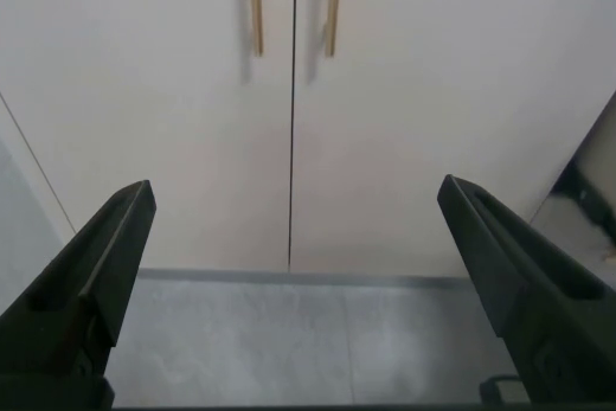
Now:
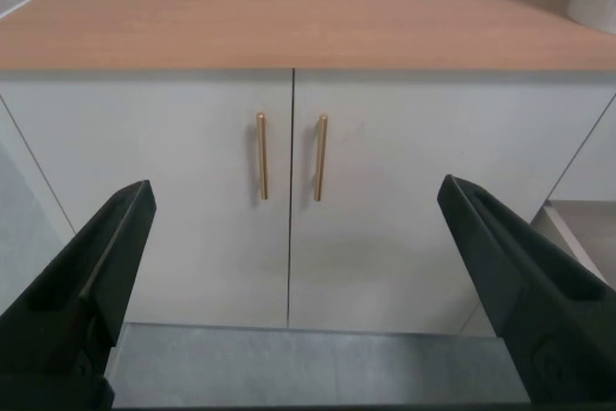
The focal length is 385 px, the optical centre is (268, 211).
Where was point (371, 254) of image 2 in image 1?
[395, 156]
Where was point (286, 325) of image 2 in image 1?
[286, 269]
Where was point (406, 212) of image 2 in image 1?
[444, 85]
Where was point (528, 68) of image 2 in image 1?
out of view
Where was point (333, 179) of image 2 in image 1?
[350, 29]
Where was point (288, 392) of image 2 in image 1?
[290, 351]
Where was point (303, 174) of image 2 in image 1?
[311, 22]
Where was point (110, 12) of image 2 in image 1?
out of view
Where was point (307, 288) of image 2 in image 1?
[313, 212]
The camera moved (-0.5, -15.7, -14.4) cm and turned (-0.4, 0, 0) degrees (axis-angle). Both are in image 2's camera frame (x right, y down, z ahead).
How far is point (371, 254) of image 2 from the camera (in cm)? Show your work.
Same point in image 1: (395, 156)
Lens distortion: small
With the camera's turn undone = (395, 156) rotated by (0.4, 0, 0) degrees = (395, 153)
Disparity in y = 153 - 254 = -101 px
Pixels from centre = 153 - 211 = -58 px
Depth = (focal length * move down - pixels from centre * move ahead) / disparity = (385 * (-15.7) - (-58) * (-14.4)) / (-101) = (-6044.5 - 835.2) / (-101) = -6879.7 / (-101) = 68.1 cm
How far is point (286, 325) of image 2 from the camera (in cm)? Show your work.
Same point in image 1: (286, 269)
Lens distortion: small
With the camera's turn undone = (286, 269) rotated by (0.4, 0, 0) degrees = (286, 266)
Disparity in y = 266 - 325 = -59 px
Pixels from centre = 266 - 211 = 55 px
Depth = (focal length * move down - pixels from centre * move ahead) / disparity = (385 * (-15.7) - 55 * (-14.4)) / (-59) = (-6044.5 - (-792)) / (-59) = -5252.5 / (-59) = 89.0 cm
